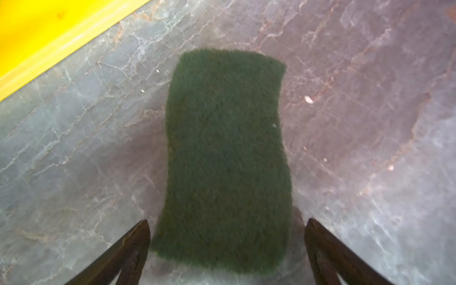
The gap from the gripper tips to the dark green wavy sponge @ (224, 226) is around 6mm.
